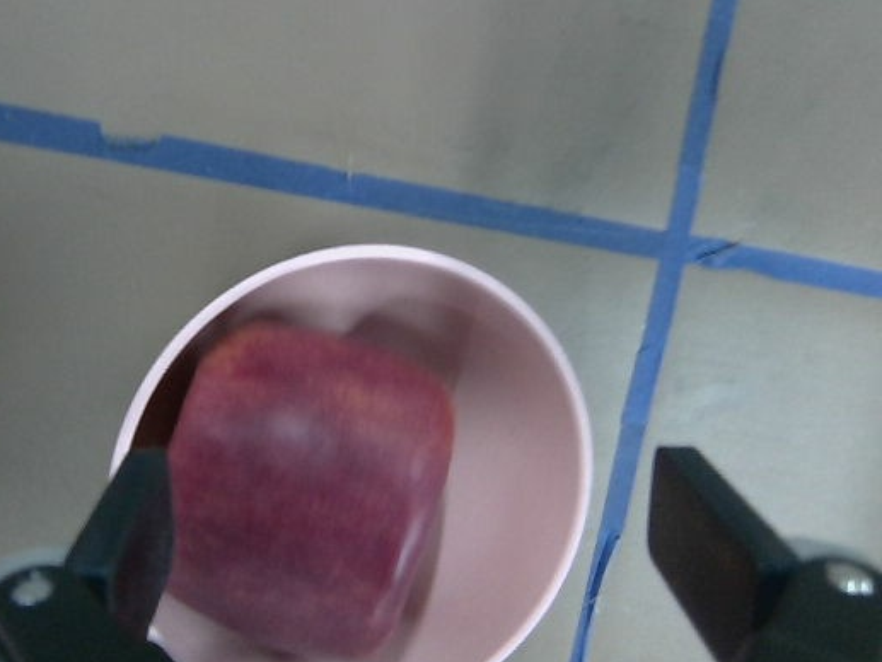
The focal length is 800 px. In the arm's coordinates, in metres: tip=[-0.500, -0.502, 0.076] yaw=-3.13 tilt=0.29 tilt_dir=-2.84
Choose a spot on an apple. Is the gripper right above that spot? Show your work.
Apple: pixel (311, 446)
Going straight down, the gripper lands at: (360, 423)
Error right in the image ~ -0.012 m
Error up in the image ~ -0.004 m
Image right, in the arm's axes = (cos(yaw), sin(yaw)) = (cos(-3.13), sin(-3.13)) = (-1.000, -0.012)
Image up, in the arm's axes = (-sin(yaw), cos(yaw)) = (0.012, -1.000)
Move = error right * image right + error up * image up = -0.012 * (-1.000, -0.012) + (-0.004) * (0.012, -1.000) = (0.012, 0.004) m
Target = tip + move = (-0.500, -0.502) + (0.012, 0.004) = (-0.488, -0.498) m
Length of the move = sqrt(0.012**2 + 0.004**2) = 0.013 m
Lined up (within 0.02 m)? 0.013 < 0.02, so yes
